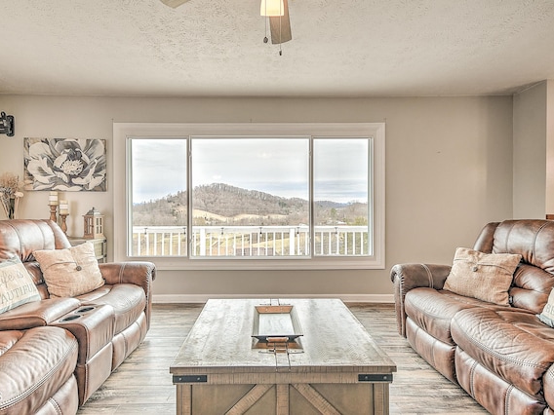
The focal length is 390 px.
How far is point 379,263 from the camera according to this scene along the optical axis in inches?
194

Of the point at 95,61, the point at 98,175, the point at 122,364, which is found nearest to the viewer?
the point at 122,364

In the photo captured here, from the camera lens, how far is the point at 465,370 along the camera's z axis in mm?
2503

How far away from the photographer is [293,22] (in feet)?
9.61

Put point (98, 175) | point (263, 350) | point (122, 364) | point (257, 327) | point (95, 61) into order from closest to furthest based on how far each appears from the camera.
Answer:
point (263, 350) → point (257, 327) → point (122, 364) → point (95, 61) → point (98, 175)

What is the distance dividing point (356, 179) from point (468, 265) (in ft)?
6.66

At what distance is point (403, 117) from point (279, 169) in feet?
5.54

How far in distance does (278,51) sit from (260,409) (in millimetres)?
2862

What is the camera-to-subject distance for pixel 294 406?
6.16 feet

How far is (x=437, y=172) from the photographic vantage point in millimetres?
4979

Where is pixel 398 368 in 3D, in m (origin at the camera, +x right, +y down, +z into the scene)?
(0.92, 1.23, 3.00)

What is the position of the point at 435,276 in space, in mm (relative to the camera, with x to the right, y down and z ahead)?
(1392, 605, 3479)

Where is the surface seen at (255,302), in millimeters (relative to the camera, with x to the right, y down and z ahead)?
(-174, 748, 3062)

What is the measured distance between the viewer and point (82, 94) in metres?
4.74

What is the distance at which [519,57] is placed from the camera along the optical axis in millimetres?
3693

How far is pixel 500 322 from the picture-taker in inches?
93.5

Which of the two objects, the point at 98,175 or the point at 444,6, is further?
the point at 98,175

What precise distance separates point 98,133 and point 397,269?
12.5 feet

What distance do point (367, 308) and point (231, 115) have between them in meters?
2.89

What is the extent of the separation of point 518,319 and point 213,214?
3.43 m

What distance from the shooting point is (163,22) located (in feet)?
9.45

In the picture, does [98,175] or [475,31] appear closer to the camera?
[475,31]
